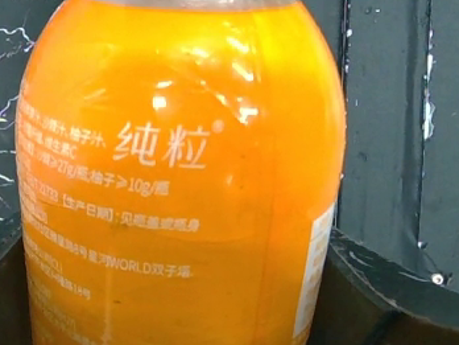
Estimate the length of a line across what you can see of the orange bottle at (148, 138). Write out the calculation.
Physical span ≈ 5.8 cm
Endpoints: (16, 138), (344, 138)
Span in the image = 344 − 16 = 328 px
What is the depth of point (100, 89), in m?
0.076
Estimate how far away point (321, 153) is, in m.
0.084
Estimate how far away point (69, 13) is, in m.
0.086
